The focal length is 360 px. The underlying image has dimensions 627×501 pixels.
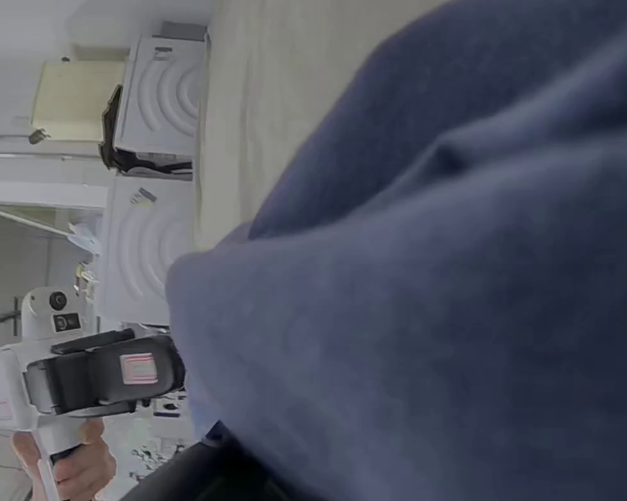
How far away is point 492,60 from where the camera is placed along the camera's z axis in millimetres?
70

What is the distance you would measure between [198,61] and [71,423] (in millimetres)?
1505

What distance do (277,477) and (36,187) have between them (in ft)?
8.358

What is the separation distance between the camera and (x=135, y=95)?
1250mm

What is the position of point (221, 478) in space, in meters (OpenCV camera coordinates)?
(-0.020, 0.056, 0.076)

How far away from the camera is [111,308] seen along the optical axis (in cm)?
117.3

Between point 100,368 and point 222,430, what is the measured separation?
137 mm

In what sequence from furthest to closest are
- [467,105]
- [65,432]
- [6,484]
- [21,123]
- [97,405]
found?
[6,484] > [21,123] > [65,432] > [97,405] > [467,105]

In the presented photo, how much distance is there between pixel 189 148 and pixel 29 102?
1.549 metres

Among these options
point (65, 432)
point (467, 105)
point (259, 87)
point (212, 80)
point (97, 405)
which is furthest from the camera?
point (212, 80)

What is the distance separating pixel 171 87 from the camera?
1306 millimetres

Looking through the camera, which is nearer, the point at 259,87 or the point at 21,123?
the point at 259,87

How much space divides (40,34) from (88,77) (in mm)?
388

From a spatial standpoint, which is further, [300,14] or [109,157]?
[109,157]

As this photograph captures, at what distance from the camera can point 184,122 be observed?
1.310 m

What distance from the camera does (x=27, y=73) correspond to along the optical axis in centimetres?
154.4

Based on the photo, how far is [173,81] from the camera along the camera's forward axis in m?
1.310

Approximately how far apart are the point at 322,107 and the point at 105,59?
2.045 meters

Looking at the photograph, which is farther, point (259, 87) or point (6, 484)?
point (6, 484)

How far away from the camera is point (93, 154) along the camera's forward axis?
1.944m

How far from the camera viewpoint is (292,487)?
7.4cm

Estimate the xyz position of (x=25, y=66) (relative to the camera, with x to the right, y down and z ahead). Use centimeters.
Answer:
(-160.1, -111.4, 147.5)

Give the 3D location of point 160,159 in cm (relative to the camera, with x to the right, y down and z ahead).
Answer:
(-58.5, -36.2, 130.2)
